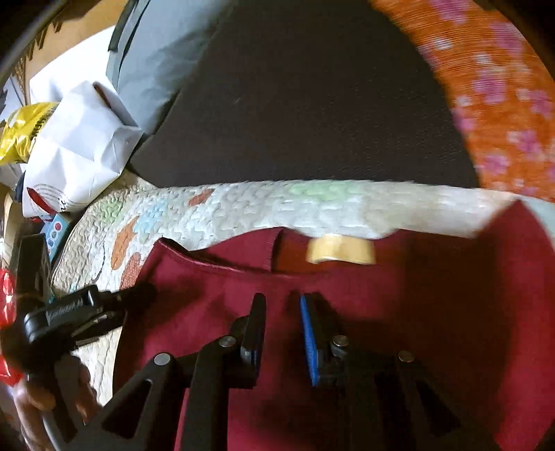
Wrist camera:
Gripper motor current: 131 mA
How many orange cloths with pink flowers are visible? There is one orange cloth with pink flowers.
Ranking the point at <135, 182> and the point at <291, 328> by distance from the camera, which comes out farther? The point at <135, 182>.
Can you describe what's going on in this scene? A dark red garment lies in front of the camera, with black gripper fingers reaching over it. Behind it are a pale patterned fabric, a large dark cushion-like shape and an orange cloth with pink flowers. Assorted packaging is piled at the left, where a hand holds a black device.
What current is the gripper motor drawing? The gripper motor is drawing 131 mA.
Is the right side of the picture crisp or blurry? Blurry, with doubled edges.
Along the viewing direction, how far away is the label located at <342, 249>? 13.9 cm.
